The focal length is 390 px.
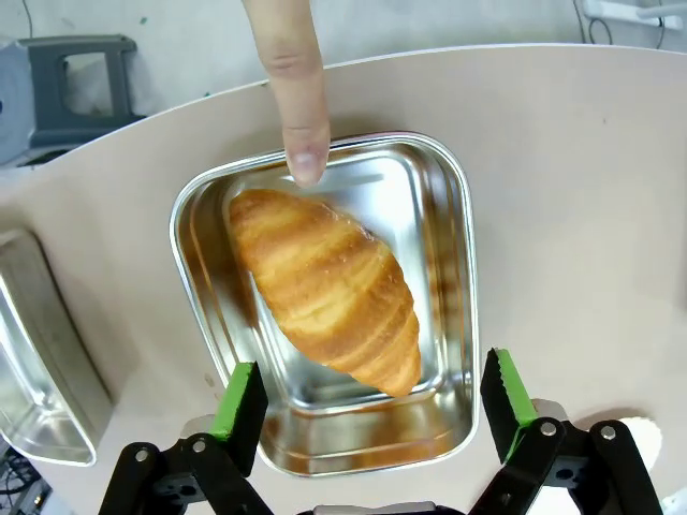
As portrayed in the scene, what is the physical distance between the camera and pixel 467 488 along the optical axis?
0.303 m

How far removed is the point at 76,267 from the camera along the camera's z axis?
22.3 centimetres

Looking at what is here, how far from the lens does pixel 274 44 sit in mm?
105

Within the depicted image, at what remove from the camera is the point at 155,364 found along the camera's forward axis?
0.821ft

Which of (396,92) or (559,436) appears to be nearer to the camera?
(559,436)

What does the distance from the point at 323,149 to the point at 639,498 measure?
14.6 cm

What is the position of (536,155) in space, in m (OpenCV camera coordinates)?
(0.110, -0.062, 0.198)

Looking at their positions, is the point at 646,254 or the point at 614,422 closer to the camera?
the point at 614,422

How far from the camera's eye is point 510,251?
0.220m

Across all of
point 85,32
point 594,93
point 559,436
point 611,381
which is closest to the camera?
point 559,436

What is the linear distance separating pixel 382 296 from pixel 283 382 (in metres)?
0.107

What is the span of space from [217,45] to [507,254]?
41.29 inches

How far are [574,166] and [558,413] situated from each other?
0.162 meters

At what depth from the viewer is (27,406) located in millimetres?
260

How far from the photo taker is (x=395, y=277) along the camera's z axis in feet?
0.621

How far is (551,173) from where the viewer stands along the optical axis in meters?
0.202

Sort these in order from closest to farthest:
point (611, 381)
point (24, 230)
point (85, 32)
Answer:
point (24, 230)
point (611, 381)
point (85, 32)

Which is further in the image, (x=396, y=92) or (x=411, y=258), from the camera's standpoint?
(x=411, y=258)

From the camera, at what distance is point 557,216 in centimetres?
21.2

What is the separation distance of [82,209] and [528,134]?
0.274 metres

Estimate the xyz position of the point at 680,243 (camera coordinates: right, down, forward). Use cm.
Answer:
(25.6, -1.5, 21.6)

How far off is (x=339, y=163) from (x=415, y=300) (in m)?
0.091

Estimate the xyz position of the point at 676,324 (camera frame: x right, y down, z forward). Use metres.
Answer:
(0.286, 0.053, 0.243)
